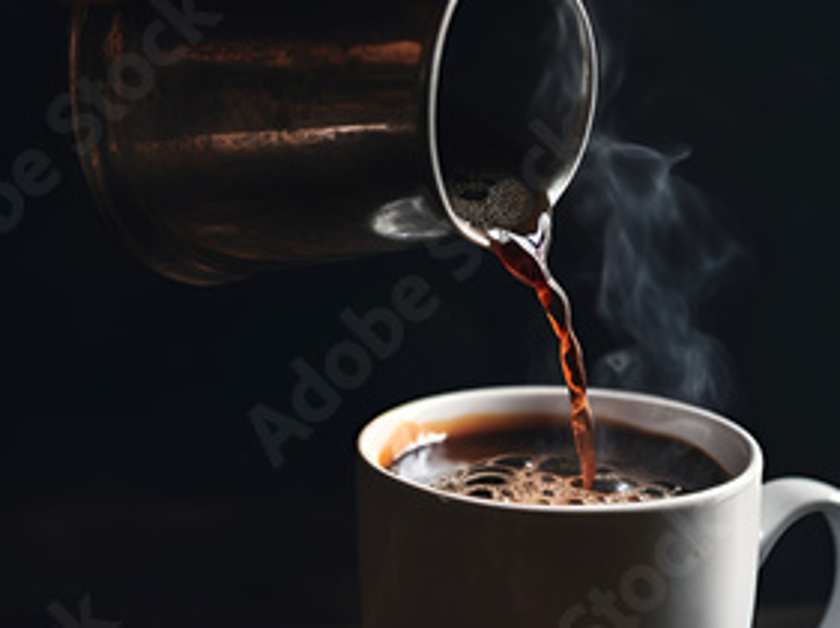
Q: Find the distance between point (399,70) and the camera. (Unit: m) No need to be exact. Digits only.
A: 0.39
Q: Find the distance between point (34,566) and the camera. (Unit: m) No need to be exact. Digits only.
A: 0.56
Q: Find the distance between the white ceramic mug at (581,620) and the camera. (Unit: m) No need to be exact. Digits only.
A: 0.43
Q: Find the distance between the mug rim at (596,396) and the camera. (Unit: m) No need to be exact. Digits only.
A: 0.51
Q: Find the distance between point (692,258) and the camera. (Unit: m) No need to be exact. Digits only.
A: 0.57
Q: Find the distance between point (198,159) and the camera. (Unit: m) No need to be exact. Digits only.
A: 0.41
